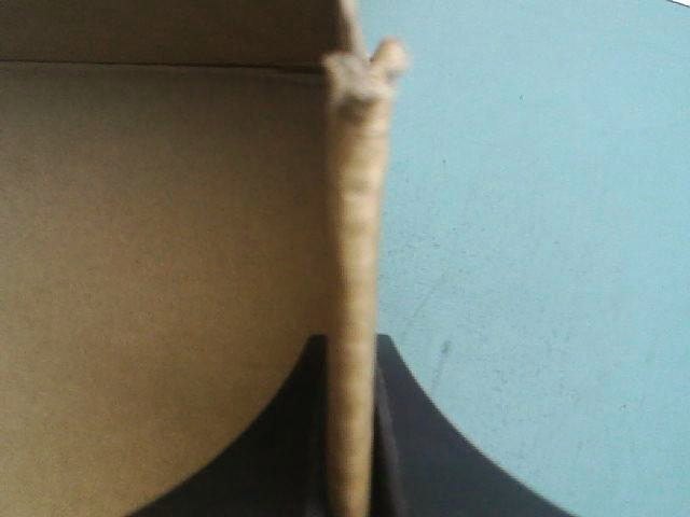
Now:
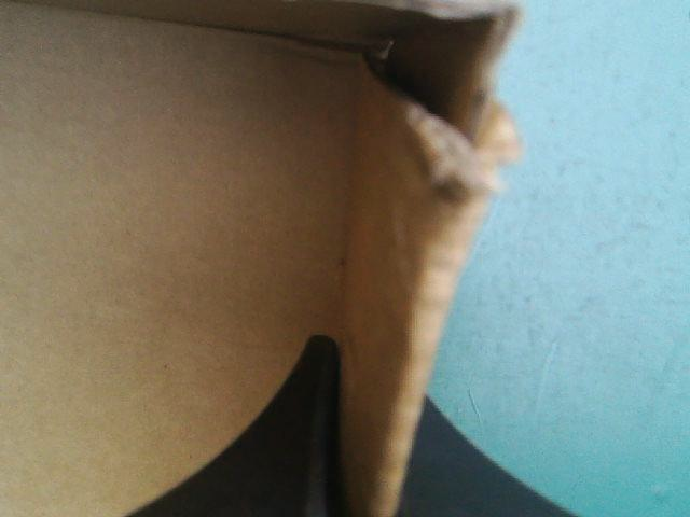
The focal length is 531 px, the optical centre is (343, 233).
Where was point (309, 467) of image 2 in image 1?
on the gripper
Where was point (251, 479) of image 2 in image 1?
on the gripper
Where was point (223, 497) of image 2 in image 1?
on the gripper
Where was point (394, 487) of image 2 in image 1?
on the gripper
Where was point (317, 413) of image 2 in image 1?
on the gripper
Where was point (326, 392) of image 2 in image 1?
on the gripper
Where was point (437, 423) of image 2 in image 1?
on the gripper
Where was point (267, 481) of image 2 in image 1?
on the gripper
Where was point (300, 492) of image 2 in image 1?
on the gripper
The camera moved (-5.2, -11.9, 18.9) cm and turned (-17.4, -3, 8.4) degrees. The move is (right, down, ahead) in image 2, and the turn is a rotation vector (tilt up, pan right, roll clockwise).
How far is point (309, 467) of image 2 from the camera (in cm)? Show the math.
Match in image 1: it moves with the camera, so can't triangulate
Depth by eye ~ 7.0 cm
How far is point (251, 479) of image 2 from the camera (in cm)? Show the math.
Match in image 1: it moves with the camera, so can't triangulate
Depth by eye ~ 6.7 cm
